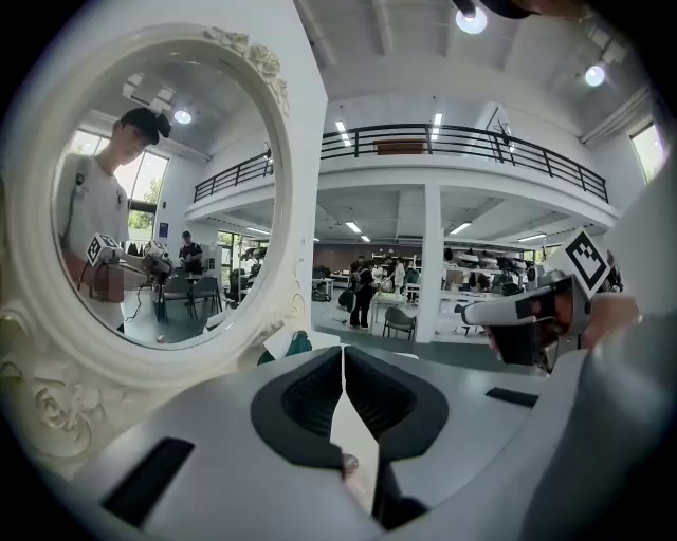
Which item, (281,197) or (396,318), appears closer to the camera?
(281,197)

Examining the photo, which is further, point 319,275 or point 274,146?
point 319,275

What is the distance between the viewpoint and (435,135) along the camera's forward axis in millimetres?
1945

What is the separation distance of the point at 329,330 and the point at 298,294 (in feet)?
8.470

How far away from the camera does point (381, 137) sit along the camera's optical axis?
2166 millimetres

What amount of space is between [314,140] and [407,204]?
2818mm

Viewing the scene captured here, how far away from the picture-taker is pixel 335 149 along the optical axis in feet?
7.821

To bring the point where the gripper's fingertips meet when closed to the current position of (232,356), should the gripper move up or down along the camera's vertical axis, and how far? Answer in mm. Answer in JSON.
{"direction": "down", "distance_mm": 110}

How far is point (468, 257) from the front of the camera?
190.2cm

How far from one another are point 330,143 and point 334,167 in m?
0.679

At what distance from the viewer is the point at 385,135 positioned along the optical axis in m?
2.127

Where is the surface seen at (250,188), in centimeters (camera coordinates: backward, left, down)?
(-293.3, 189.8, -172.9)

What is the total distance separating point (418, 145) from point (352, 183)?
1.282 meters

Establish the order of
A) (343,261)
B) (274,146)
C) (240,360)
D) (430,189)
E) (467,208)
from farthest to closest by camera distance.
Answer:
(343,261)
(467,208)
(430,189)
(274,146)
(240,360)

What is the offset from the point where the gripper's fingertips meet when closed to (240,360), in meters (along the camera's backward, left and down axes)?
(-0.154, 0.205, 0.130)

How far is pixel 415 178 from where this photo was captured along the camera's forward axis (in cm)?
193.7

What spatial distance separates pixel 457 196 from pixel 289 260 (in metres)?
3.293

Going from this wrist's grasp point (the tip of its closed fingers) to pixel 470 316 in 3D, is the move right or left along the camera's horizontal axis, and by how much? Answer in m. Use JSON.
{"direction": "right", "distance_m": 0.135}

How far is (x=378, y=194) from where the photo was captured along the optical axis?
2.571 meters

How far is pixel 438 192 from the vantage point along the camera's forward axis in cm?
186.1

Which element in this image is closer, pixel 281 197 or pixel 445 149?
pixel 281 197

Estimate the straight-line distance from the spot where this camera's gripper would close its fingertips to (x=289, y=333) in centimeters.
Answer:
25.1

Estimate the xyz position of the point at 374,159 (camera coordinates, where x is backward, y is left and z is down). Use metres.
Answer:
(-2.040, -0.521, -1.624)

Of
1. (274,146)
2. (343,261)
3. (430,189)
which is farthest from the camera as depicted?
(343,261)

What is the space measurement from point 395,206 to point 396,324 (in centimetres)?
233.3

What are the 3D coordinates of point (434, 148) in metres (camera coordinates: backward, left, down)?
(-1.988, -1.529, -1.961)

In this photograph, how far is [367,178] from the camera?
2.134m
